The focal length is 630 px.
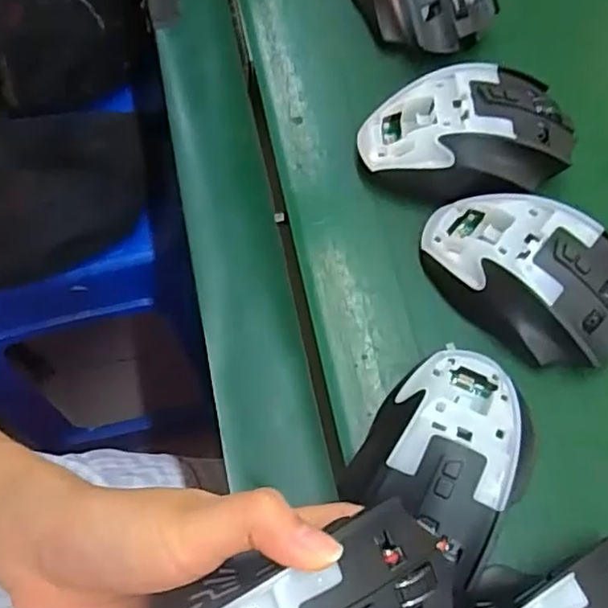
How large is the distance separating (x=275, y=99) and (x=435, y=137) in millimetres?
114

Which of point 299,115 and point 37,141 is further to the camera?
point 37,141

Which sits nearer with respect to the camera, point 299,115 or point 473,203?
point 473,203

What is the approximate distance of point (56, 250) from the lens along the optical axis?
0.561 metres

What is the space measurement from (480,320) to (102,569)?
0.719 feet

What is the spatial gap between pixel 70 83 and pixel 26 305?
23.3 cm

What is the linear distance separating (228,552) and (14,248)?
44.6cm

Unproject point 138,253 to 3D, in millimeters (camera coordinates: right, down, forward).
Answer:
(-156, -43, 583)

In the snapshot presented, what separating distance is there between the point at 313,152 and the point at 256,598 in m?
0.270

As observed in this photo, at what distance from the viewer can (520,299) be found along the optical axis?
32.0cm

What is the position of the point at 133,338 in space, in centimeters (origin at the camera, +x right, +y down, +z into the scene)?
(-29.9, 6.7, 107.0)

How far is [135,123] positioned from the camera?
62.2cm

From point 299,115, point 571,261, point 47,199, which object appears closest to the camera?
point 571,261

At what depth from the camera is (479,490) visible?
265mm

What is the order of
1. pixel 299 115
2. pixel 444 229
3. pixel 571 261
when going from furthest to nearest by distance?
pixel 299 115, pixel 444 229, pixel 571 261

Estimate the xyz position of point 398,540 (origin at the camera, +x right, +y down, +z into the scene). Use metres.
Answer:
(0.034, 0.087, 0.222)

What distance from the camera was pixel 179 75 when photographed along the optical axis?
1.314 ft

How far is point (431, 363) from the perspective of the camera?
31.3 cm

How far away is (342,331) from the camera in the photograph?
33.7cm

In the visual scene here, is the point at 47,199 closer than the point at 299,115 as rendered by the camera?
No

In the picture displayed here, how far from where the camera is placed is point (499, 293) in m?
0.320

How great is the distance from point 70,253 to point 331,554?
45.2 centimetres

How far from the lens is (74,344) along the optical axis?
1061mm
